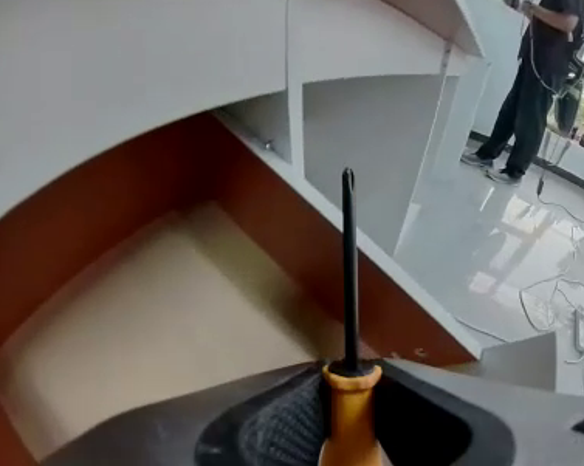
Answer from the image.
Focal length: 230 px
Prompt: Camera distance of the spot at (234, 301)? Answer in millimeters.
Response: 189 mm

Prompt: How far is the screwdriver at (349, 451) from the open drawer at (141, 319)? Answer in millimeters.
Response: 169 mm

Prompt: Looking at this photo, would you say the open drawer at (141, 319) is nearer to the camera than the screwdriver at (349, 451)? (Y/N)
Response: N

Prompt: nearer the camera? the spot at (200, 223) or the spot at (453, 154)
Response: The spot at (200, 223)

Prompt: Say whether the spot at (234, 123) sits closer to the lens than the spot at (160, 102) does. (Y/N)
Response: N

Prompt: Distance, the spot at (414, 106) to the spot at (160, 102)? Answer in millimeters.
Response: 633 mm

